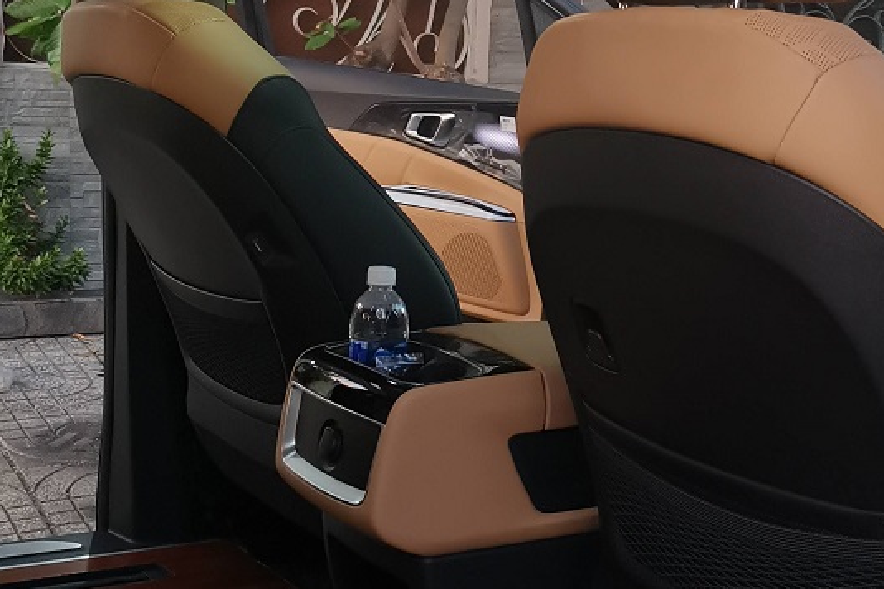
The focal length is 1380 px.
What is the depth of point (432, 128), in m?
2.782
